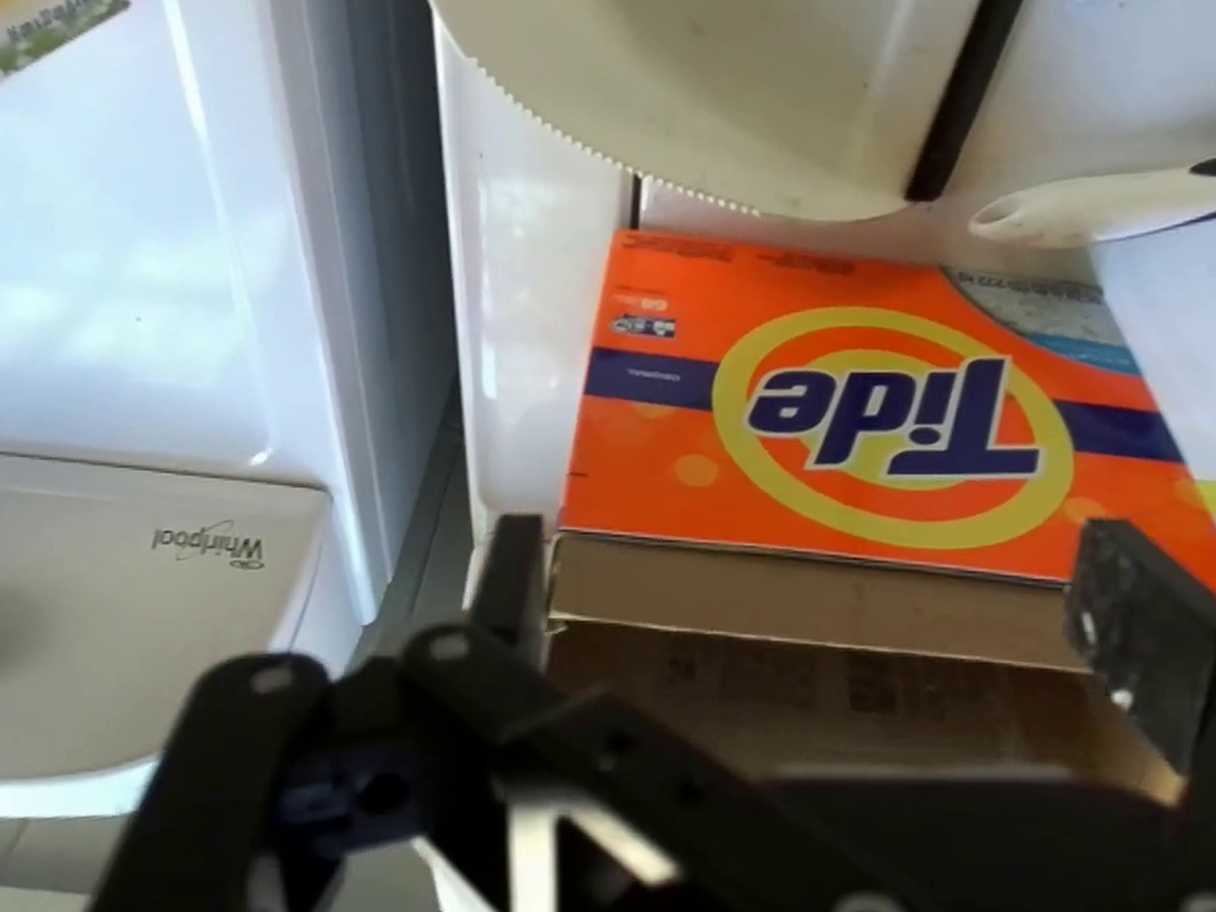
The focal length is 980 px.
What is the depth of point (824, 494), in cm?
33.3
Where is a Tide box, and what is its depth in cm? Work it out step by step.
Location: (876, 414)
Edge pixels: (579, 423), (1193, 486)
Apparent span = √((1193 − 579)² + (486 − 423)²) = 617 px
Actual span ≈ 22.0 cm
Depth = focal length × actual span / apparent span = 980 × 22.0 / 617 = 34.9 cm
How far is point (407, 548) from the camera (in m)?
0.73
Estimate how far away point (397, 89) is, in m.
0.53
